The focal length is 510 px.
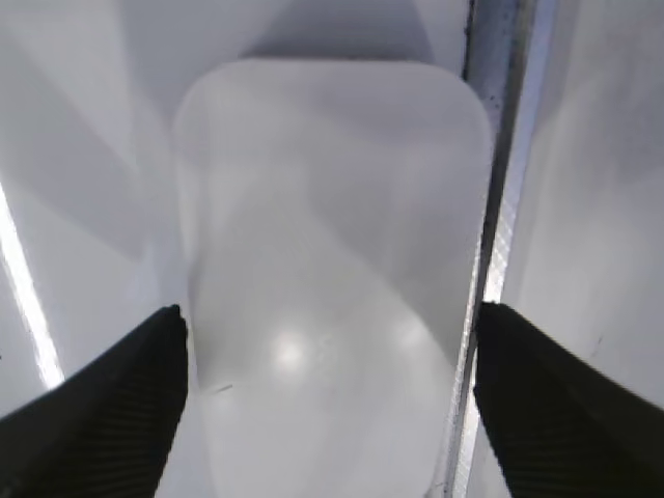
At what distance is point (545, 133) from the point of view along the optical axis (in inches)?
5.32

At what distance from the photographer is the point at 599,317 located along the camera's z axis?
0.547 feet

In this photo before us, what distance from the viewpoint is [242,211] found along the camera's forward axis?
0.329ft

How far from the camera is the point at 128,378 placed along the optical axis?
8.9cm

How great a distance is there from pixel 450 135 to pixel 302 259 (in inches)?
1.51

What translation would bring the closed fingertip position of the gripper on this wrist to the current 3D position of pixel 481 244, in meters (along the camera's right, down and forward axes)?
(0.044, -0.021, 0.026)

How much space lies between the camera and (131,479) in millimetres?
90

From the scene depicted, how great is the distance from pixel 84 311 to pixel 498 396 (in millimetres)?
119

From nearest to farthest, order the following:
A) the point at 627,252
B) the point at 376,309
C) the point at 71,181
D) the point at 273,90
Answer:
1. the point at 273,90
2. the point at 376,309
3. the point at 71,181
4. the point at 627,252

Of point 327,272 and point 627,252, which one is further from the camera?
point 627,252

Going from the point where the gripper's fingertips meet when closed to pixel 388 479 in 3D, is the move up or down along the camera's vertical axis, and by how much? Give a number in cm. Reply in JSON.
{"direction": "down", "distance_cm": 4.3}

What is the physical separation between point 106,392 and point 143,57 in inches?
3.00

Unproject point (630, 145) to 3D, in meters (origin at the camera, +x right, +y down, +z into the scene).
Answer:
(0.080, -0.023, 0.138)

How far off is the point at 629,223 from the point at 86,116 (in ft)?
0.495

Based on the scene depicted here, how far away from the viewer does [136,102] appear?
0.124 metres

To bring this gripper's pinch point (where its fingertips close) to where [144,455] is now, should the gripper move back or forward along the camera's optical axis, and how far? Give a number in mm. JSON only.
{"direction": "back", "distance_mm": 24}

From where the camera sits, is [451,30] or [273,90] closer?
[273,90]

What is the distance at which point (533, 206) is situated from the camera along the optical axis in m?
0.146

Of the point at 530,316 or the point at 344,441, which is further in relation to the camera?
the point at 530,316

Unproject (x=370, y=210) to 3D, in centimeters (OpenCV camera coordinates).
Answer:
(0.7, -0.4, 10.1)

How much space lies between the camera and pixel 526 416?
9.3 centimetres

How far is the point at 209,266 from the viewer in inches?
4.15

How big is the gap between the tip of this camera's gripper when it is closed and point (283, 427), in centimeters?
2.7

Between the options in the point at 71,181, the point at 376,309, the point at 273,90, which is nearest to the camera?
the point at 273,90

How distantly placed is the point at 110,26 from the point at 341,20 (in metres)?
0.052

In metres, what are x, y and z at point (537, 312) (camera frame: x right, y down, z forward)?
(0.065, 0.027, 0.164)
